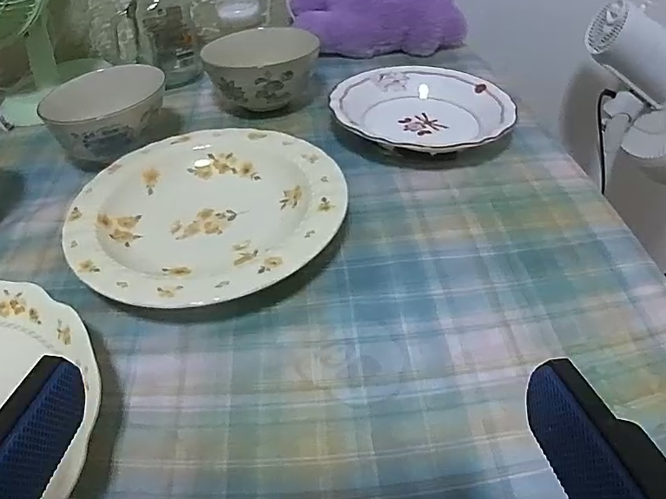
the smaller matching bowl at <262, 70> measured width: 10.1 cm.
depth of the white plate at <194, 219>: 39.7 cm.
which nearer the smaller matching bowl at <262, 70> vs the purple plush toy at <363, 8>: The smaller matching bowl.
